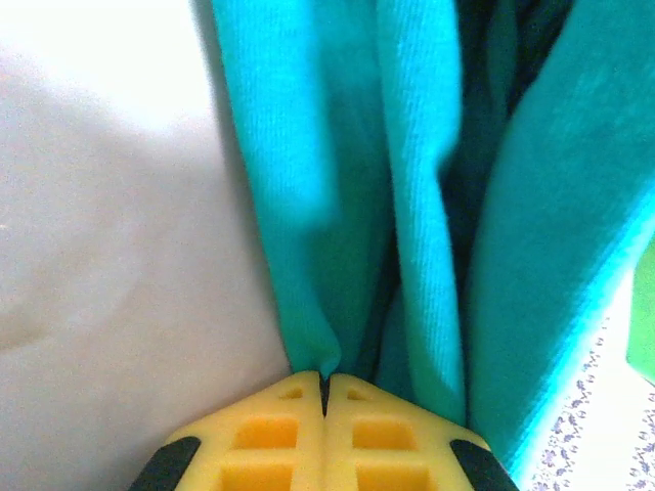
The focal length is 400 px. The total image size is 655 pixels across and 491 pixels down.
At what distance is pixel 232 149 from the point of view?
0.217 ft

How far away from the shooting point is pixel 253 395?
83mm

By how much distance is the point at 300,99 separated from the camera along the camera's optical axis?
0.216 ft

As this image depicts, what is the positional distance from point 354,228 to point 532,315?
0.034 meters

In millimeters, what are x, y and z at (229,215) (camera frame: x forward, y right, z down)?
(68, -15, -6)

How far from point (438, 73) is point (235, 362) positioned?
61 millimetres

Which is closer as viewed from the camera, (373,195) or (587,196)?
(587,196)

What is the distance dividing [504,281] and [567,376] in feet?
0.056

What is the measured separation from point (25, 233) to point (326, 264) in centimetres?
4.9

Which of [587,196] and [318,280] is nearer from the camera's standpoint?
[587,196]

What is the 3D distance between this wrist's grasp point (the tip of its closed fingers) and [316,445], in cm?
3.1

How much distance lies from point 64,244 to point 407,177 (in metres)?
0.049

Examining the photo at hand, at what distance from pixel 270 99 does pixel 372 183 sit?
0.083 ft

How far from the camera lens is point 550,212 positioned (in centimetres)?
6.1

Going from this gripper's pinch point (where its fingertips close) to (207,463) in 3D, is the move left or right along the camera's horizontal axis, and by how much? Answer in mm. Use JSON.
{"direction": "left", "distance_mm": 17}

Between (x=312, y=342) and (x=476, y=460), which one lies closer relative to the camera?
(x=476, y=460)

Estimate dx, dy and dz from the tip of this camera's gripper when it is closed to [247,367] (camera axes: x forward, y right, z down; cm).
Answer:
(-1.5, -1.5, -1.1)

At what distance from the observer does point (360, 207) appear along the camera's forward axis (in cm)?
7.8

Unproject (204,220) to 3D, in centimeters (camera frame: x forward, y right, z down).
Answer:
(6.4, -1.8, -0.5)

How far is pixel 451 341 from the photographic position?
7.1 cm

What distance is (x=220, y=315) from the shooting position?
0.231 feet

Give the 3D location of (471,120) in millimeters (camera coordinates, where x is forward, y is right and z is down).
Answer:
(79, 30, -25)

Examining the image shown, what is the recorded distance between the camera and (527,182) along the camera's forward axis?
0.209 ft

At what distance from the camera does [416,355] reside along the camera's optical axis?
73 millimetres
